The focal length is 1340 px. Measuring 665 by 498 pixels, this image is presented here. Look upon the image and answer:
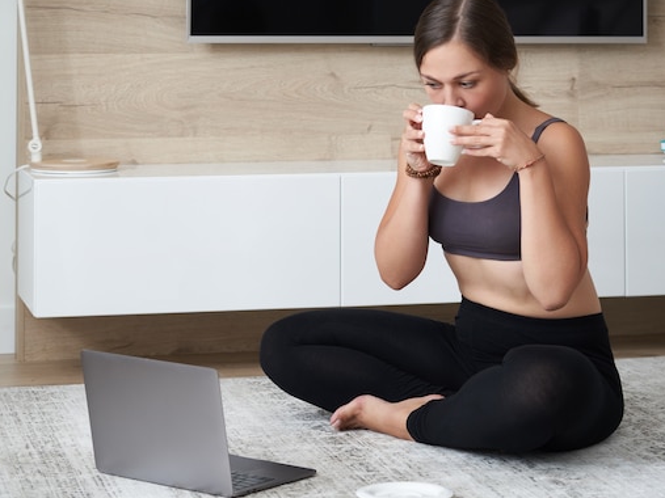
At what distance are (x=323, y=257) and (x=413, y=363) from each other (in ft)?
2.95

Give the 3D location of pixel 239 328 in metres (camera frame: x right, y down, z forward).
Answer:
(-0.27, 0.23, 3.85)

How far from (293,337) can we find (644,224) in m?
1.36

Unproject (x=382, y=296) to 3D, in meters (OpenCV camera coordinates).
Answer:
(0.13, 0.13, 3.55)

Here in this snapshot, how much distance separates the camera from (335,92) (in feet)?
12.5

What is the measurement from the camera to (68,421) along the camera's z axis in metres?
2.76

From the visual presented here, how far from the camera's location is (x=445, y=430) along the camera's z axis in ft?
7.79

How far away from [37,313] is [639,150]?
1.85m

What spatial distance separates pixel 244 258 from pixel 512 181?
1.22 metres

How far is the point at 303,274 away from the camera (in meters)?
3.49

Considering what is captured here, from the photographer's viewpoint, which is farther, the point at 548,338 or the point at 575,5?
the point at 575,5

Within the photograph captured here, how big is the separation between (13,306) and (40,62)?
68 centimetres

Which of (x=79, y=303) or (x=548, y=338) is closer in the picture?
(x=548, y=338)

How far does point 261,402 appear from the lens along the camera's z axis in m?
2.92

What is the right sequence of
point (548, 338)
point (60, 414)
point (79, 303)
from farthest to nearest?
point (79, 303) > point (60, 414) > point (548, 338)

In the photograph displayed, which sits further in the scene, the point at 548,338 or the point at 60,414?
the point at 60,414

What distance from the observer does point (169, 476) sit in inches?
86.9

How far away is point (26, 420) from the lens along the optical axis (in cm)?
278

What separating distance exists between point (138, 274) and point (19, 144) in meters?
0.57

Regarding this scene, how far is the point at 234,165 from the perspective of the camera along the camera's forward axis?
12.1 feet

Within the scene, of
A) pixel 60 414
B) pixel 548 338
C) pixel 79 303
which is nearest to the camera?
pixel 548 338

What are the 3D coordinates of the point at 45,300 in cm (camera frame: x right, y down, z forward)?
(-71, 13, 334)

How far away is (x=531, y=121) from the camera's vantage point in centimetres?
241
